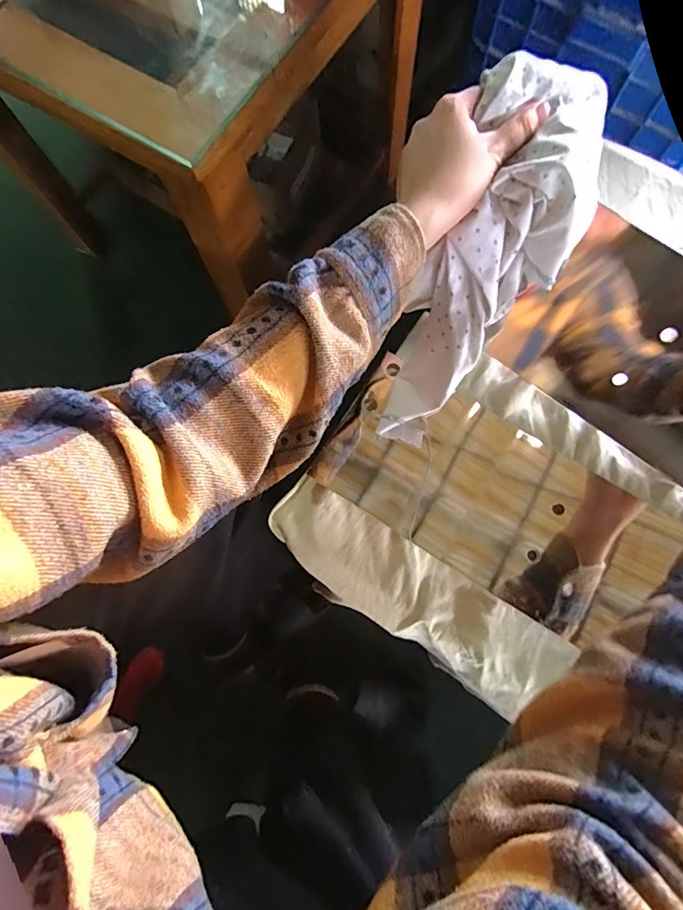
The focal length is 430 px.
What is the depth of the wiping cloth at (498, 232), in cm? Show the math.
Edges: (543, 57), (416, 445)
Actual size ≈ 35.5 cm
Size in pixels = √((543 - 416)² + (445 - 57)²) = 408 px
Depth = focal length · actual size / size in pixels = 430 · 35.5 / 408 = 37.4 cm
